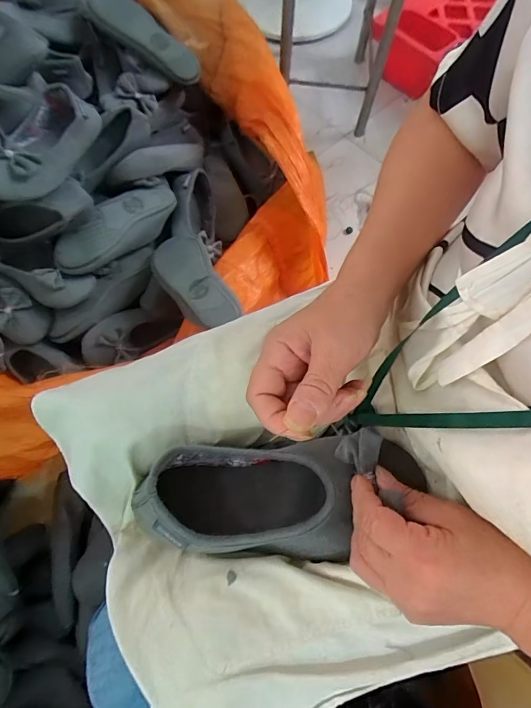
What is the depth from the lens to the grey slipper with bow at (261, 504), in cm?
32.3
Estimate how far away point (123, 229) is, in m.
0.714
